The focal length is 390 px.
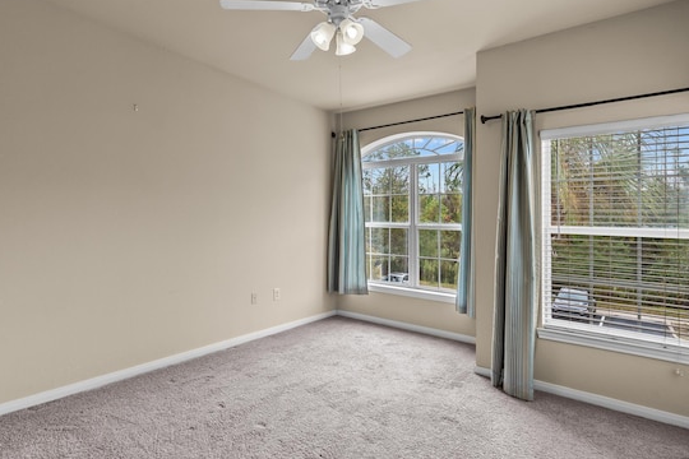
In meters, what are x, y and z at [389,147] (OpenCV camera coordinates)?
(0.55, -1.02, 4.86)

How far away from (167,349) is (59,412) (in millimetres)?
910

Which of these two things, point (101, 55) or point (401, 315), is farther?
point (401, 315)

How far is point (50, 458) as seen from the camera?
2.04 metres

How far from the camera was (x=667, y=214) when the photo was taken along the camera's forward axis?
260 cm

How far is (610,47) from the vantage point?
2.71m

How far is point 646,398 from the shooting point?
8.68ft

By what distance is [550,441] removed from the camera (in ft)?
7.69

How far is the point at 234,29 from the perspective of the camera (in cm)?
282

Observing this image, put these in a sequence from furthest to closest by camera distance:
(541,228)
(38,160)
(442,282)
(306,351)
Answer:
(442,282) → (306,351) → (541,228) → (38,160)

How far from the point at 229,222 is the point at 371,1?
2456mm

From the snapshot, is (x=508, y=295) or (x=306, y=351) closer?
(x=508, y=295)

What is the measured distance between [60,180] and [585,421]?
3.79 m

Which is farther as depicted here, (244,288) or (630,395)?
(244,288)

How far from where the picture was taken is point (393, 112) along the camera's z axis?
15.2 feet

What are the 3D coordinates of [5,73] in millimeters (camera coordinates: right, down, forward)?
(-2100, -969, 2357)

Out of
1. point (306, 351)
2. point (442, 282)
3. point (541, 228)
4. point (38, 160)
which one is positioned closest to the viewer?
point (38, 160)

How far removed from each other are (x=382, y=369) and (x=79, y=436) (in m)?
2.15

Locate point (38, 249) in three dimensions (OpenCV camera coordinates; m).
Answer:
(-2.01, 0.13, 2.53)

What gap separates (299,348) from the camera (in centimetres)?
380

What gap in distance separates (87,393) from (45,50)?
2.35 metres

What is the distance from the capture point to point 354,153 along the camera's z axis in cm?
479

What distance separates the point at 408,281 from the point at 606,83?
2728 millimetres
